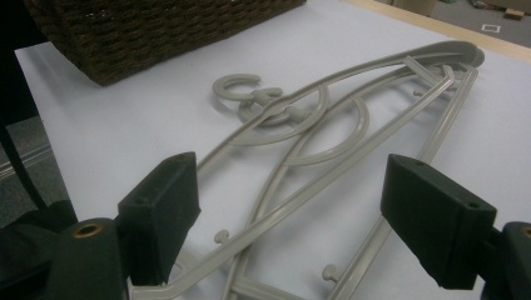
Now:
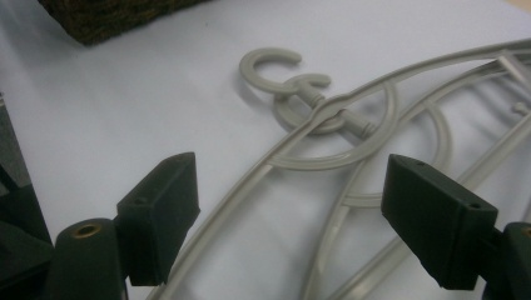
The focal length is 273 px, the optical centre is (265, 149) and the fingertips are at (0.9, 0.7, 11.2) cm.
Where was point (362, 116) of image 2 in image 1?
[302, 110]
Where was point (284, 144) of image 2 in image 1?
[241, 130]
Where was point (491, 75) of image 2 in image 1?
[407, 76]
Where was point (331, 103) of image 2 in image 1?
[277, 102]
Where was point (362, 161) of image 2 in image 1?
[298, 136]
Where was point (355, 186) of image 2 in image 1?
[294, 155]
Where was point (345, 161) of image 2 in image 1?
[285, 137]
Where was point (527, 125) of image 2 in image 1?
[423, 101]
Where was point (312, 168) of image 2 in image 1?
[261, 142]
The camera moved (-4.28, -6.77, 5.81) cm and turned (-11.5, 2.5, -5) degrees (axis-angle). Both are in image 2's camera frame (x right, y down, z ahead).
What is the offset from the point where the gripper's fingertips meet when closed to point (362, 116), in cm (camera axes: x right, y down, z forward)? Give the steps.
In image 1: (302, 110)
Lens distortion: small
Without the rotation = (302, 110) rotated by (11.5, -2.5, 5) degrees = (297, 55)
Disparity in x = 297 - 362 = -65 px
Pixels from centre = 297 - 265 = 32 px
Depth = (focal length * move right - pixels from centre * move ahead) / disparity = (273 * (-4.28) - 32 * 5.81) / (-65) = (-1168.44 - 185.92) / (-65) = -1354.36 / (-65) = 20.8 cm
Right of the camera = (x - centre x) * depth / focal length = (362 - 265) * 20.8 / 273 = 7.4 cm
Down from the camera = (y - centre y) * depth / focal length = (116 - 149) * 20.8 / 273 = -2.5 cm
From the fingertips = (right, down, depth) - fingertips = (7.4, -2.5, 20.8) - (0.9, 0.7, 11.2) = (6.5, -3.2, 9.6) cm
If I closed now, would that point be between the fingertips? no
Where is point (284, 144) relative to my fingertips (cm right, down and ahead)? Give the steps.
In image 1: (241, 130)
Lens distortion: small
Without the rotation = (241, 130) rotated by (11.5, -2.5, 5) degrees = (232, 71)
Disparity in y = 71 - 144 = -73 px
Pixels from centre = 71 - 149 = -78 px
Depth = (focal length * move down - pixels from centre * move ahead) / disparity = (273 * (-6.77) - (-78) * 5.81) / (-73) = (-1848.21 - (-453.18)) / (-73) = -1395.03 / (-73) = 19.1 cm
Right of the camera = (x - centre x) * depth / focal length = (284 - 265) * 19.1 / 273 = 1.3 cm
Down from the camera = (y - centre y) * depth / focal length = (144 - 149) * 19.1 / 273 = -0.3 cm
From the fingertips = (right, down, depth) - fingertips = (1.3, -0.3, 19.1) - (0.9, 0.7, 11.2) = (0.4, -1.0, 7.9) cm
If I closed now, would that point be between the fingertips? no
